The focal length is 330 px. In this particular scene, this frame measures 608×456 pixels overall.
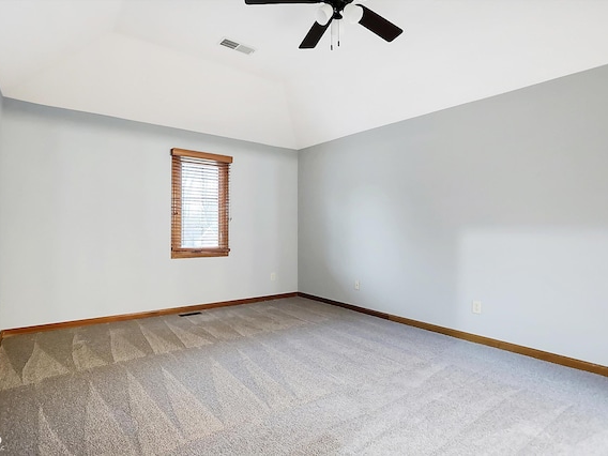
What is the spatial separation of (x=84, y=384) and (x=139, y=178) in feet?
8.40

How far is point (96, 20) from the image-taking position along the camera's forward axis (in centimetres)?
290

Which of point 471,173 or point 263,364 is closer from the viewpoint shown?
point 263,364

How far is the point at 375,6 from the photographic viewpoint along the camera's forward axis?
8.95ft

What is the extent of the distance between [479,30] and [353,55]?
3.93 ft

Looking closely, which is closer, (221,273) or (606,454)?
(606,454)

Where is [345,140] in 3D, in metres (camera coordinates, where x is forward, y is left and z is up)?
(4.81, -0.60, 1.26)

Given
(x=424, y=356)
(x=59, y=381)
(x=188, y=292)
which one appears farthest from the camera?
(x=188, y=292)

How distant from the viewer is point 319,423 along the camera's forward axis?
6.42 ft

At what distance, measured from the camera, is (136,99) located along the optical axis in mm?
3952

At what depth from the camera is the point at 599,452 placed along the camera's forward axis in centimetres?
169

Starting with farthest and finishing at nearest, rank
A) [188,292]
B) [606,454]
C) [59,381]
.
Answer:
[188,292]
[59,381]
[606,454]

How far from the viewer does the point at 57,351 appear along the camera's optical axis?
310 cm

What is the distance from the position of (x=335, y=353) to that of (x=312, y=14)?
3.02 m

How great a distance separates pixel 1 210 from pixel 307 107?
11.9 ft

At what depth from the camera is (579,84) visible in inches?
106

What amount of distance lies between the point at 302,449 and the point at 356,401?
0.59 metres

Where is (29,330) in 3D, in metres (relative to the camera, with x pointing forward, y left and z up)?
(3.63, 2.90, -1.08)

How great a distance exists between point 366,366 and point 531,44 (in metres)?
2.97

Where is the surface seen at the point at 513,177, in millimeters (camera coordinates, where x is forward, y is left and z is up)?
(3084, -1971, 477)

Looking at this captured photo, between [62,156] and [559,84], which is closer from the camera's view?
[559,84]

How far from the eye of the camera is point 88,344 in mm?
3303

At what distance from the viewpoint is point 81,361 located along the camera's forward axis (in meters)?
2.88
